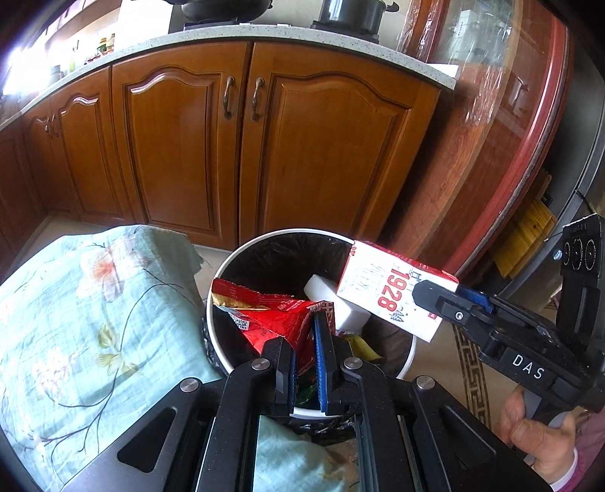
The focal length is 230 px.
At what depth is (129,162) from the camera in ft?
1.956

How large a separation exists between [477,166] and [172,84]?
0.786 m

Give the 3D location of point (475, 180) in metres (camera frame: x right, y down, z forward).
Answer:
(0.378, -0.175, 0.411)

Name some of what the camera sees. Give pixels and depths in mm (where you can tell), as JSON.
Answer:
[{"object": "red-rimmed glass cabinet", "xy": [510, 132]}, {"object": "black liner", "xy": [264, 242], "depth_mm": 272}, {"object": "crumpled red snack wrapper", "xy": [272, 318], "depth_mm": 115}, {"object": "pale green floral cloth", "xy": [94, 321]}, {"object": "white block", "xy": [332, 299]}]

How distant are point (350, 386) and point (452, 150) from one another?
61.8 cm

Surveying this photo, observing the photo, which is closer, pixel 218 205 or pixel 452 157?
pixel 452 157

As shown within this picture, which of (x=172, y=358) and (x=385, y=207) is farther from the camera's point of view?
(x=385, y=207)

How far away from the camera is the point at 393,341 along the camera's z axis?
246 millimetres

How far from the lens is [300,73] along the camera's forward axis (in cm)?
42.4

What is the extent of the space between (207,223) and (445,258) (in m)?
0.759

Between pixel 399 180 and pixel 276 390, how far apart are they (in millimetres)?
641

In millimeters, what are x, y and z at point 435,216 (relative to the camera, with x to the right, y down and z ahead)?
(328, -107, 533)

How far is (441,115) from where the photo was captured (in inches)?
19.36

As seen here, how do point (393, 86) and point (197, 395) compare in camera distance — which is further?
point (393, 86)

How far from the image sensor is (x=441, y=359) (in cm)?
77.0

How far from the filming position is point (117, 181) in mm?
649

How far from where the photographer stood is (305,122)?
514 millimetres

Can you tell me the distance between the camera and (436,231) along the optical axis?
53.0 cm
